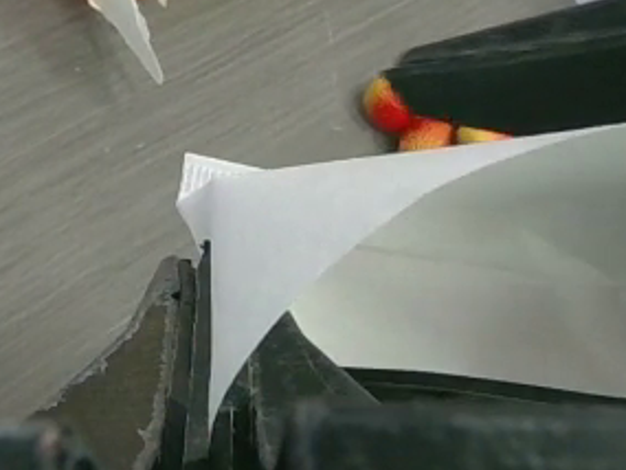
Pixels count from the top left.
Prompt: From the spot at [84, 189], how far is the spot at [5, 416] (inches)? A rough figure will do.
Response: Looks like 5 in.

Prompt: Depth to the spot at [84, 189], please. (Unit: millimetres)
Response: It's 512 mm away.

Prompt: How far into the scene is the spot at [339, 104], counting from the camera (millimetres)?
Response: Approximately 610 mm.

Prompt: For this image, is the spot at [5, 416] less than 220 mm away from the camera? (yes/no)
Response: no

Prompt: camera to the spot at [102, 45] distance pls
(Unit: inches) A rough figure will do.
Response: Maybe 21 in.

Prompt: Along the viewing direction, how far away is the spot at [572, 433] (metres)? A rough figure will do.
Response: It's about 0.04 m away.

